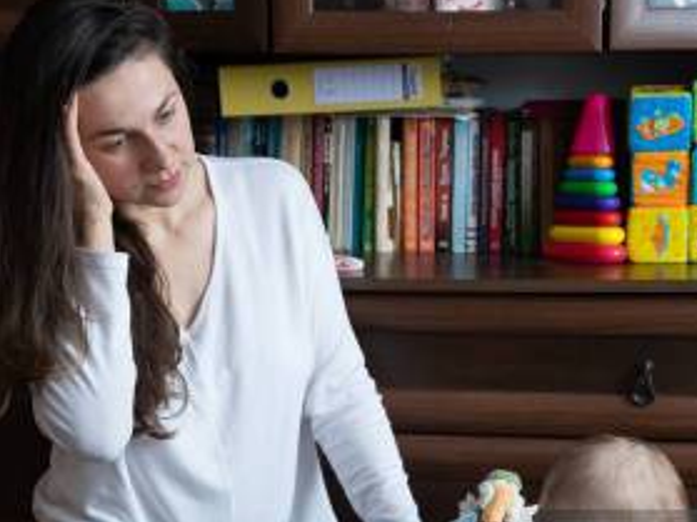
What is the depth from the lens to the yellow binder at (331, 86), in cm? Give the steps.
Edges: (218, 92), (444, 82)
Real size across the line of sight ≈ 32.9 cm
Size in the image = √((444 − 218)² + (92 − 82)²) = 226 px
Focal length ≈ 1460 px
Distance = focal length × real size / size in the image = 1460 × 32.9 / 226 = 212.5 cm
